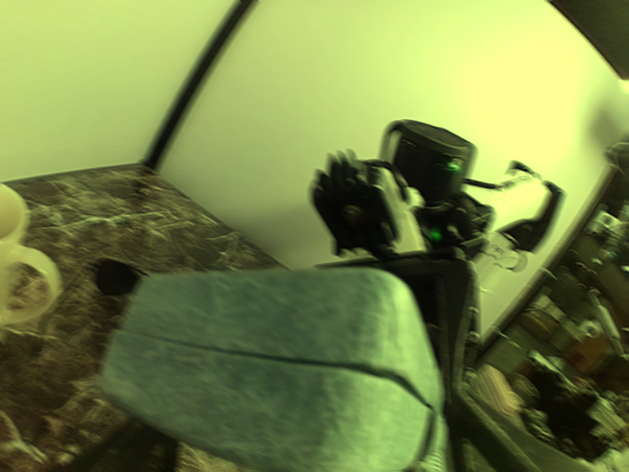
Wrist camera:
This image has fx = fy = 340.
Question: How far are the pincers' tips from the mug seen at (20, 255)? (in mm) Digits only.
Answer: 239

